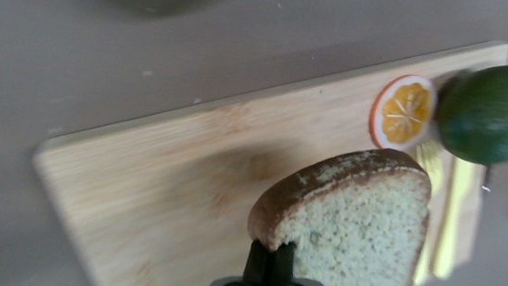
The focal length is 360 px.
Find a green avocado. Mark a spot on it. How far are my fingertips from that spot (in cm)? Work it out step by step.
Where the fingertips would meet: at (274, 264), depth ≈ 16.4 cm
Green avocado: at (498, 114), depth ≈ 23.0 cm
Forward = object depth - fingertip depth = 23.0 - 16.4 = 6.6 cm
Right of the fingertips ≈ 13.9 cm
Down from the fingertips ≈ -7.1 cm
Straight-line distance = sqrt(forward^2 + right^2 + down^2) = sqrt(6.6^2 + 13.9^2 + (-7.1)^2) = 16.9 cm
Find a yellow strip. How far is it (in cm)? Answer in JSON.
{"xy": [454, 206], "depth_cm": 33.0}
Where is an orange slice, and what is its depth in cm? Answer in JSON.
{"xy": [402, 110], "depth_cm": 25.5}
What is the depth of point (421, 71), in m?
0.256
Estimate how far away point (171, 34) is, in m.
0.190
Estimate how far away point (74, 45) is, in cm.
17.3
